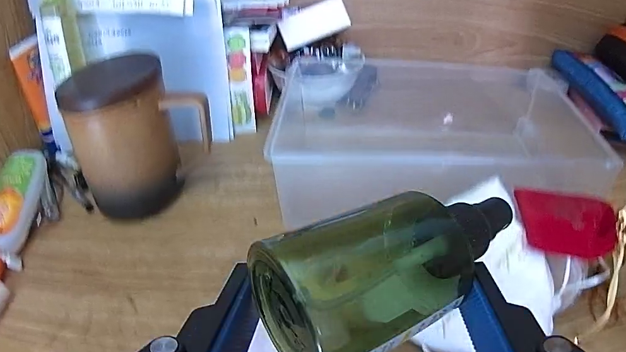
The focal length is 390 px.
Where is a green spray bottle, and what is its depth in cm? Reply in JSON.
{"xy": [363, 281], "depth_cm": 8.5}
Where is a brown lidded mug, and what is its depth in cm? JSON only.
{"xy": [122, 137], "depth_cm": 23.3}
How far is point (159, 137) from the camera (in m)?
0.260
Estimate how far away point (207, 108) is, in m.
0.268
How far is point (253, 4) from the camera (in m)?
0.317
